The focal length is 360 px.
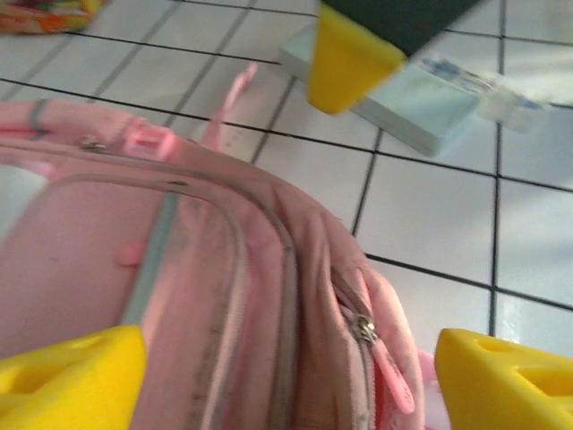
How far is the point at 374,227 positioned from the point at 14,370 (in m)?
0.237

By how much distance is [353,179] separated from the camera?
11.65 inches

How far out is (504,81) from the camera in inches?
13.32

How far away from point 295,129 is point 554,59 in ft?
0.911

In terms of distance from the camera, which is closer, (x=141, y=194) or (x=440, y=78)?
(x=141, y=194)

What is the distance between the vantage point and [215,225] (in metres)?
0.201

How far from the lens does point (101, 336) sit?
0.084 metres

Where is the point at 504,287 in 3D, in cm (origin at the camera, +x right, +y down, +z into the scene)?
(15.0, 4.8, 23.9)

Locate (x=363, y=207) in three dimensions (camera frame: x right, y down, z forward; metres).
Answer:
(0.063, -0.008, 0.281)

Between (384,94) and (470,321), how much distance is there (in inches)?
7.81

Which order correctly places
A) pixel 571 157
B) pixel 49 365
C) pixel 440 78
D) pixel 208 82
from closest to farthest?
1. pixel 49 365
2. pixel 571 157
3. pixel 440 78
4. pixel 208 82

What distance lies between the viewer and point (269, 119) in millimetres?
340

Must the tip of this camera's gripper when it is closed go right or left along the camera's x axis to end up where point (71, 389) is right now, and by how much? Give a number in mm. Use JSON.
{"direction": "left", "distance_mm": 40}

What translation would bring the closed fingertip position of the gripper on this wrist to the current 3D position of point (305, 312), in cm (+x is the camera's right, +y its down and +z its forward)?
(0.9, 1.4, 8.5)

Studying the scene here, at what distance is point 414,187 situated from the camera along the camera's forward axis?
11.33 inches

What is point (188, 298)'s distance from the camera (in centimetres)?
17.9

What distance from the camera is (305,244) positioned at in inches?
7.78

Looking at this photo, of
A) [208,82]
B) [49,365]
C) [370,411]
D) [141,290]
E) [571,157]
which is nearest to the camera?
[49,365]

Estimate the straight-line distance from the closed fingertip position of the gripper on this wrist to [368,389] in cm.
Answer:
8.0

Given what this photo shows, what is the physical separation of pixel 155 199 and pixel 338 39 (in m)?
0.146

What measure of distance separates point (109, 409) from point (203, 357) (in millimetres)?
88

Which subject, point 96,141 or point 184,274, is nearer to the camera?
point 184,274

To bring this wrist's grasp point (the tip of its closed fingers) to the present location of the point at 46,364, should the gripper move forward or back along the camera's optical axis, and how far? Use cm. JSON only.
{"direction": "back", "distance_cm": 2.2}

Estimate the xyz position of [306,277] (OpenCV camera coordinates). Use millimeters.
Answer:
(11, 32, 186)

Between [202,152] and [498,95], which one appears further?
[498,95]

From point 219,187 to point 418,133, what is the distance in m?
0.177

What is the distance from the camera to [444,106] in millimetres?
300
